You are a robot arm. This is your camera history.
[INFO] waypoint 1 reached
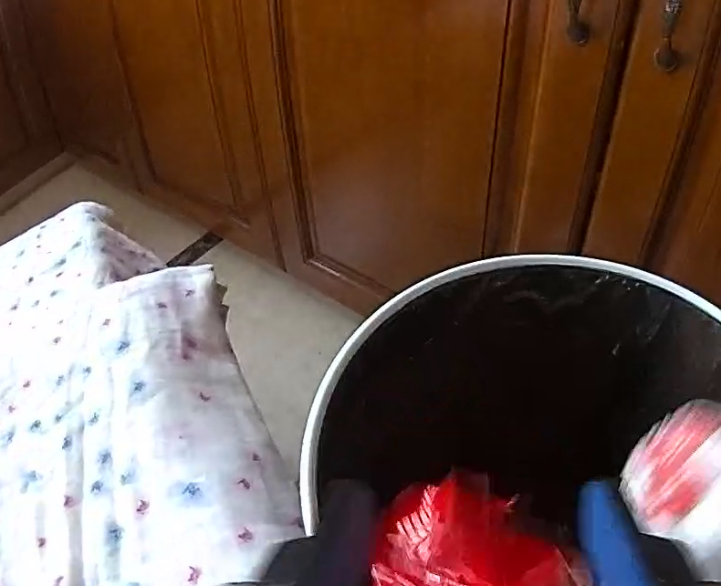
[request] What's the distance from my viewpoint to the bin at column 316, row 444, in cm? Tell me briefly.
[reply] About 17.9 cm from the camera.
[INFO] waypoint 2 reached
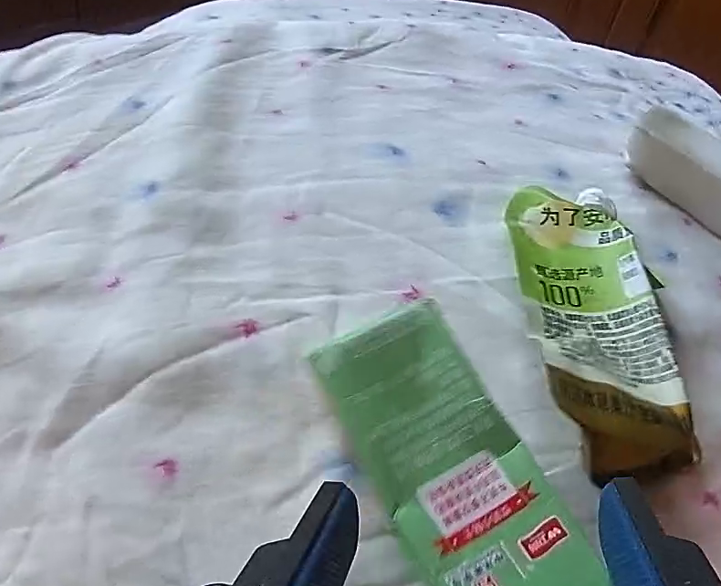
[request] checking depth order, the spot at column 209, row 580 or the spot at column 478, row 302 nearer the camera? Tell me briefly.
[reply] The spot at column 209, row 580.
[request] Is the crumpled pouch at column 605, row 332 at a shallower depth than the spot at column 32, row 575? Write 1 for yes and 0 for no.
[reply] 0
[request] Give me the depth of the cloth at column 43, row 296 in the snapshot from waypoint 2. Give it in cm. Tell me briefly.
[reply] It's about 18.4 cm away.
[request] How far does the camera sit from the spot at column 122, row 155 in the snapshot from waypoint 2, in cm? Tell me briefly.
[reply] It's about 23.4 cm away.
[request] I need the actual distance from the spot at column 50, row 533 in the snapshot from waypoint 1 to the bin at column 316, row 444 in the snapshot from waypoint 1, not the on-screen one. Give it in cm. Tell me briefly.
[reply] Around 12.6 cm, point to point.
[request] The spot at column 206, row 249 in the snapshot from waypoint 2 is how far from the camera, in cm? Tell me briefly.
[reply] It's 20.4 cm away.
